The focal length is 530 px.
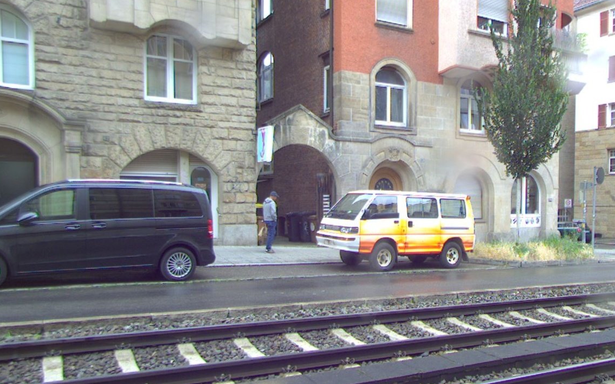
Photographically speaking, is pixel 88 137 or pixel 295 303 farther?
pixel 88 137

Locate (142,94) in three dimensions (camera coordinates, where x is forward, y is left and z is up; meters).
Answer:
(15.47, 4.54, 2.58)

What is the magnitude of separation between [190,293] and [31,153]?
312 inches

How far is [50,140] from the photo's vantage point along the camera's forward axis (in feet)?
46.6

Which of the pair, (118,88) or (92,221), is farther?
(118,88)

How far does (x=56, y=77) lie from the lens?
46.9 feet

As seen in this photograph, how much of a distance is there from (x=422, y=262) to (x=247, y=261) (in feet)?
15.5

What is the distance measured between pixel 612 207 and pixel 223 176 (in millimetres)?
31881

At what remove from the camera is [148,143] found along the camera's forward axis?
15.2 m

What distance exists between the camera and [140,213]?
34.0 ft

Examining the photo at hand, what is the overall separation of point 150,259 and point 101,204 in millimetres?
1349

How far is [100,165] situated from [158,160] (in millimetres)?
1642

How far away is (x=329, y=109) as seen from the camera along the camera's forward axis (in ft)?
59.9

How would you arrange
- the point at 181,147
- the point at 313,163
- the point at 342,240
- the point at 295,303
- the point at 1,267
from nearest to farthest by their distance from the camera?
1. the point at 295,303
2. the point at 1,267
3. the point at 342,240
4. the point at 181,147
5. the point at 313,163

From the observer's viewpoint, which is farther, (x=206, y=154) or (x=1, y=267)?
(x=206, y=154)

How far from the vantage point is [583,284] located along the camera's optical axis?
10336 mm

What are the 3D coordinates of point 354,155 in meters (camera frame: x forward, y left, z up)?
(18.11, -1.62, 1.20)

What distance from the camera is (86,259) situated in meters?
10.1

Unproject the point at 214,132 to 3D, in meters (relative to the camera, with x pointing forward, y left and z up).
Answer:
(15.97, 2.65, 1.65)

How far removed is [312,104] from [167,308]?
10.7 m

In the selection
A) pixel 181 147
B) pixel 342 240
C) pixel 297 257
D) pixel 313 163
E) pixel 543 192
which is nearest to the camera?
pixel 342 240

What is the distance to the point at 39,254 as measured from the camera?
32.2 feet

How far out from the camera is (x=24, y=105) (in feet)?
45.9
